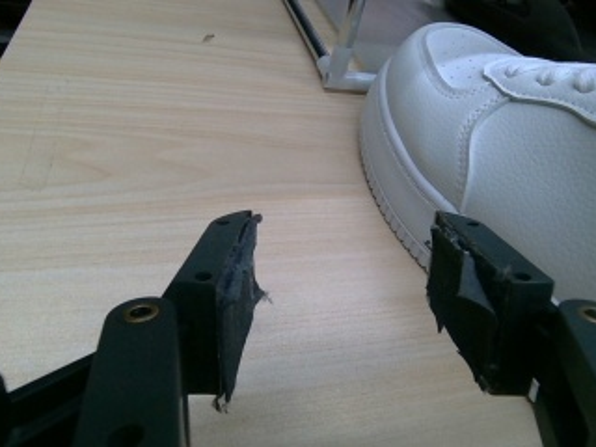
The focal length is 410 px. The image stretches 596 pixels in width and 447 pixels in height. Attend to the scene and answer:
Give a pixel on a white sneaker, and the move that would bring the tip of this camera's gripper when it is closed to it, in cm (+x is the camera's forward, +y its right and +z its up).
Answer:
(567, 140), offset (1.2, 7.2, 3.4)

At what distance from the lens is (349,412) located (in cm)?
12.3

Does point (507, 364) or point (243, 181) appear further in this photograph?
point (243, 181)

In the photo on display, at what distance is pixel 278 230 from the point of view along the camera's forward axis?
0.560ft

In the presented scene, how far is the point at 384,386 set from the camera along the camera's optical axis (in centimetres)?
13.1

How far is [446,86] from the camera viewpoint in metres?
0.172

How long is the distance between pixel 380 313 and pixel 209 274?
94 mm

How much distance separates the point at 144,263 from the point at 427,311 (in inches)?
4.24

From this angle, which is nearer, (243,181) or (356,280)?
(356,280)

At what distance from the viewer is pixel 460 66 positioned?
0.183 metres

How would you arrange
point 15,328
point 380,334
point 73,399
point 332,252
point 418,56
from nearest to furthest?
point 73,399 < point 15,328 < point 380,334 < point 332,252 < point 418,56

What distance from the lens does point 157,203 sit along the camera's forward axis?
0.169 metres

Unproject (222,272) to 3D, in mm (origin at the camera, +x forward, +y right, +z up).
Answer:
(74, -14, -9)

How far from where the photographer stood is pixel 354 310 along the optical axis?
150 millimetres

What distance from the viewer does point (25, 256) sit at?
5.55 inches

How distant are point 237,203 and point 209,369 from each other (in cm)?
11.1

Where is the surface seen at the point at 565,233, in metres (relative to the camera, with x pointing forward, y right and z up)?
(0.120, 0.081, -0.003)

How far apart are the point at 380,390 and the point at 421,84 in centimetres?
13.1
